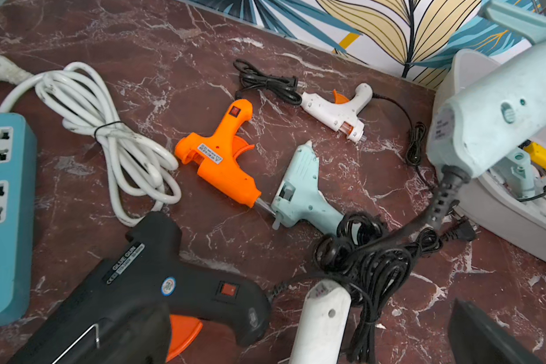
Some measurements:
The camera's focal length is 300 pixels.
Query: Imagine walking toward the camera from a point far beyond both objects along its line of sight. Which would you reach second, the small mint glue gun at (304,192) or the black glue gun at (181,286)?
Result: the black glue gun
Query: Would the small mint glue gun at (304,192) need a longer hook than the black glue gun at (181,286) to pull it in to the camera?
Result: yes
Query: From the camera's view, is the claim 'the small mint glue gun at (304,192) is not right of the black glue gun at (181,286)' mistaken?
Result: yes
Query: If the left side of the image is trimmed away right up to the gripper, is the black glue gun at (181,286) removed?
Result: yes
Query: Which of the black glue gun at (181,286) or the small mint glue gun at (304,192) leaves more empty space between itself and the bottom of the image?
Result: the small mint glue gun
